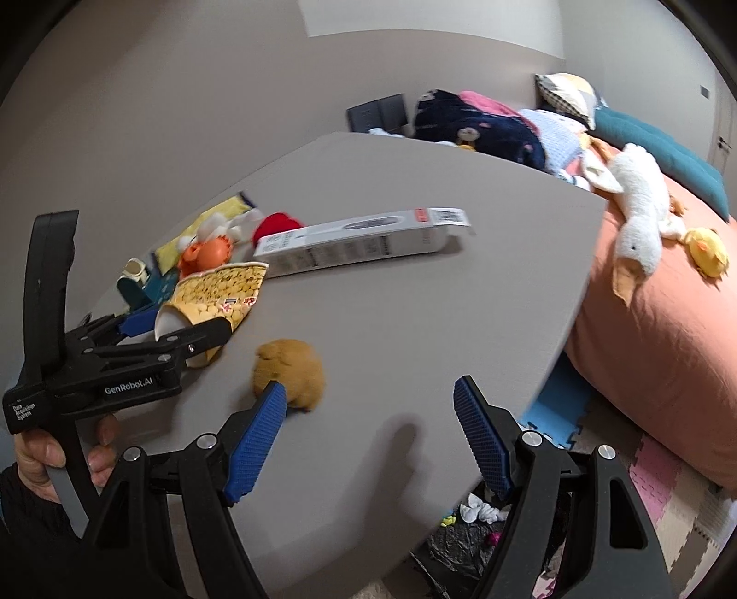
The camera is 14.5 cm above the table.
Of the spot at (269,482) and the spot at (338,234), the spot at (338,234) is higher.
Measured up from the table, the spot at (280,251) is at 2.4 cm.
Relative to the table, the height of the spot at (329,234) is 2.7 cm.
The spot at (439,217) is 2.6 cm above the table.
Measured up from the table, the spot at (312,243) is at 2.6 cm.
